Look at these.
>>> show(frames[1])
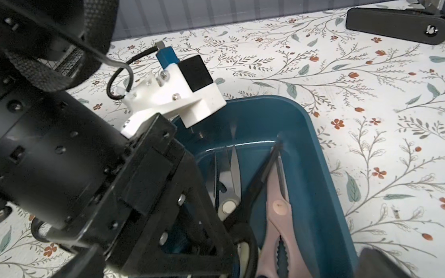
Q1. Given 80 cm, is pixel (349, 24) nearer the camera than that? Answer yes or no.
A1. yes

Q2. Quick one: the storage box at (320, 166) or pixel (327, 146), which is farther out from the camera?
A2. pixel (327, 146)

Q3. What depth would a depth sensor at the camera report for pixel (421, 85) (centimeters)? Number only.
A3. 36.5

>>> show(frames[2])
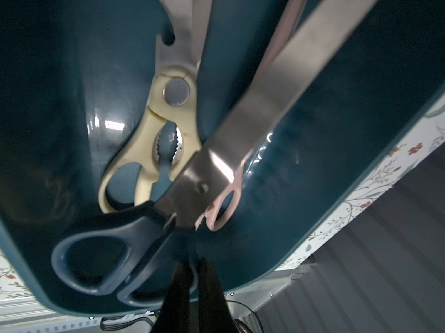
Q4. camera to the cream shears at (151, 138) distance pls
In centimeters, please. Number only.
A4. 11.5

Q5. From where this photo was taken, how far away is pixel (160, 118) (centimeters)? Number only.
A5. 11.0

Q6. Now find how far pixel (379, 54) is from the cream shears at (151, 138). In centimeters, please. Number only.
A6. 12.0

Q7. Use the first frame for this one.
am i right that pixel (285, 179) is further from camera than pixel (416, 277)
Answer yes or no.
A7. yes

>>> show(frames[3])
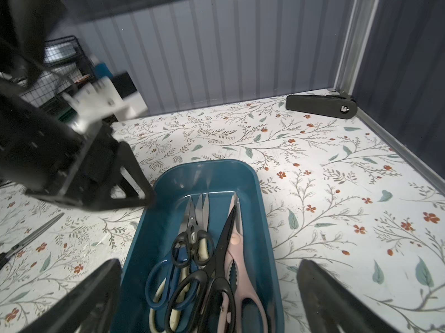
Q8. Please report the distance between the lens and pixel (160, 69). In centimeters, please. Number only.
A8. 56.9

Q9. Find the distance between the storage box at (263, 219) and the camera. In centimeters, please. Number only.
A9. 22.8

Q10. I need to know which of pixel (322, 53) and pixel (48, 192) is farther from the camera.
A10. pixel (322, 53)

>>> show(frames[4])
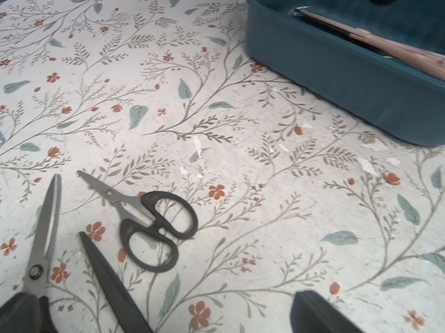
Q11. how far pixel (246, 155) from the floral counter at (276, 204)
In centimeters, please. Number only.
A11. 4.9

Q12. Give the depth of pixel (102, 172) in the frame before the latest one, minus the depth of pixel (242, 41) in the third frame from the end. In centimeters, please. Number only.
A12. 4.3

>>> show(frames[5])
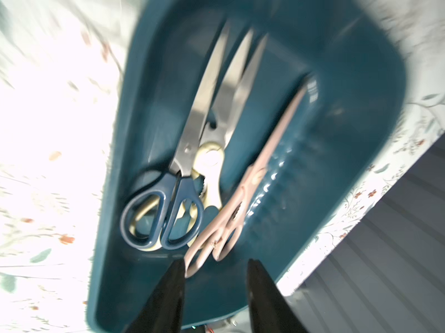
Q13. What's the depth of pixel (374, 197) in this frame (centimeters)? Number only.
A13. 32.9

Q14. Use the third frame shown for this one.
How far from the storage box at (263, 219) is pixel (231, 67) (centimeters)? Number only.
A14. 48.0

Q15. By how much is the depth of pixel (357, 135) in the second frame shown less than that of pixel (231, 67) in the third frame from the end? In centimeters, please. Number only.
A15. 46.3

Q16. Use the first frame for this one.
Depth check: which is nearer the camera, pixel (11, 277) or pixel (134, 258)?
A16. pixel (134, 258)

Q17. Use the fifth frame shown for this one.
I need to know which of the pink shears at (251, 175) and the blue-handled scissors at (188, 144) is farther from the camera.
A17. pink shears

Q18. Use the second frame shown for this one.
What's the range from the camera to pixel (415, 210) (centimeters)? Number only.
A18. 34.7

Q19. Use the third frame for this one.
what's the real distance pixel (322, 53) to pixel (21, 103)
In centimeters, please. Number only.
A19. 65.2

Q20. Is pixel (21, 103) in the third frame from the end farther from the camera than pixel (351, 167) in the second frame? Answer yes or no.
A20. yes

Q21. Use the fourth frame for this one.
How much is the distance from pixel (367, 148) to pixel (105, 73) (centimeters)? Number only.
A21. 28.0

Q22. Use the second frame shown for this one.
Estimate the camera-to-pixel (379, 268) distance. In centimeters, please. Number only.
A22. 37.9

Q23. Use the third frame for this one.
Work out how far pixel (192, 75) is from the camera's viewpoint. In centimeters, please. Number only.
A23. 57.9

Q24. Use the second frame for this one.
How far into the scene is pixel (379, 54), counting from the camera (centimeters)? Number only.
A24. 9.2

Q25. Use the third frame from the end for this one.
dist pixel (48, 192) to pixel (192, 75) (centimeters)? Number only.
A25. 53.2

